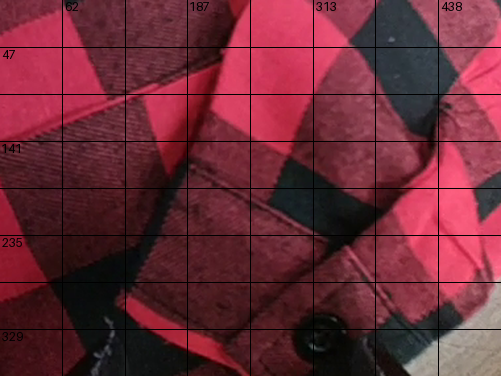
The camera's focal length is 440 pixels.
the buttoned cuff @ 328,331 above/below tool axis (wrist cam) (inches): 0.2 up
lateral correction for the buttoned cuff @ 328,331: right
